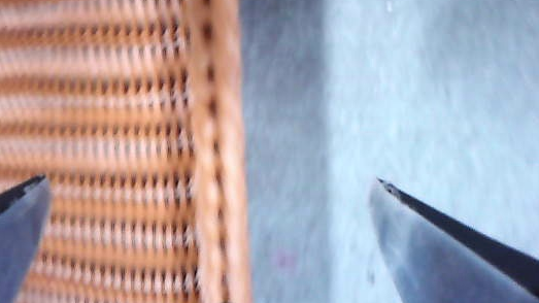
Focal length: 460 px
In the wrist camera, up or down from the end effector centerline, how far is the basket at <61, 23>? Up: 30 mm
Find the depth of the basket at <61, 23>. Around 202 mm
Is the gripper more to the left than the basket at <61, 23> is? Nope
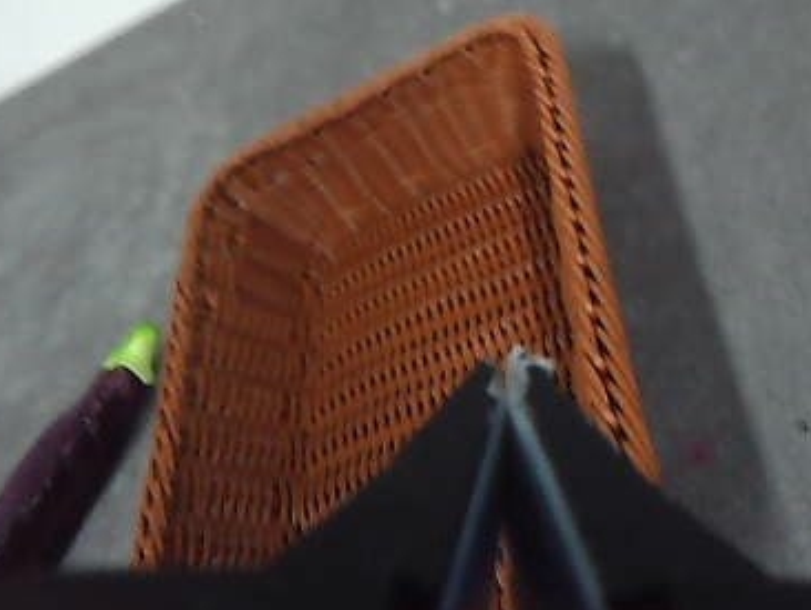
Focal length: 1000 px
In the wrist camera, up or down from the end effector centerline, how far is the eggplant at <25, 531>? Down: 241 mm
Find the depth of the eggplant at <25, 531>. Around 462 mm
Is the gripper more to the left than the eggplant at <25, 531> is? Nope
